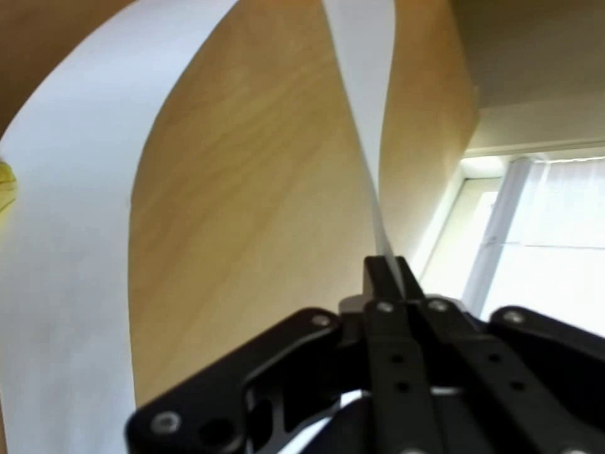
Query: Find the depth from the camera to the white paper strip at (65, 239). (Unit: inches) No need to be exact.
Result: 11
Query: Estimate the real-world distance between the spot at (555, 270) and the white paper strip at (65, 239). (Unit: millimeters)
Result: 570
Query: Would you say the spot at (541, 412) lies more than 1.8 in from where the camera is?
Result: Yes
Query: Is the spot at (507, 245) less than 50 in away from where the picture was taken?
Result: Yes
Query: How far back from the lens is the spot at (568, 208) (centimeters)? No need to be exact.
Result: 65
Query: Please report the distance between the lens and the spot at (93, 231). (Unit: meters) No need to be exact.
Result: 0.28
